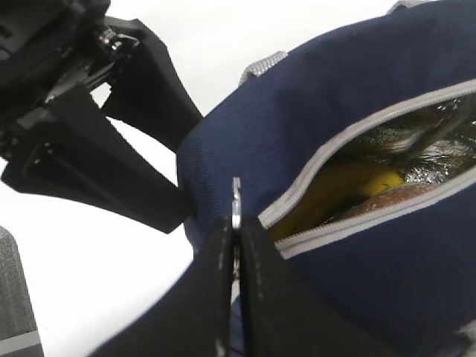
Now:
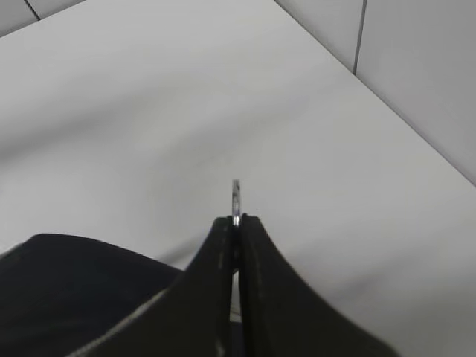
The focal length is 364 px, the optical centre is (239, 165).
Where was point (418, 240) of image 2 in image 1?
out of view
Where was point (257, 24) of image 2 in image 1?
out of view
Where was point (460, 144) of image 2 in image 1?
out of view
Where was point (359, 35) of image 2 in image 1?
out of view
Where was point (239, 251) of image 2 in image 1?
on the gripper
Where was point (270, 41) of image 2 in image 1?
out of view
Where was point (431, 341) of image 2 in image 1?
out of view
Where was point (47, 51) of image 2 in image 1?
out of view
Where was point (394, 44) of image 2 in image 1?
out of view
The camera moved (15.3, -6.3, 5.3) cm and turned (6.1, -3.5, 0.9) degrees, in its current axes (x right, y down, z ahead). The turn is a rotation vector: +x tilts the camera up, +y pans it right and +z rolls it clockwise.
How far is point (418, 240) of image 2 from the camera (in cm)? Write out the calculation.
In image 1: out of view, so can't triangulate
Depth by eye ≈ 32.9 cm
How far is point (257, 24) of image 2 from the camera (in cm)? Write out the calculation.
In image 1: out of view, so can't triangulate
Depth by eye ≈ 54.4 cm
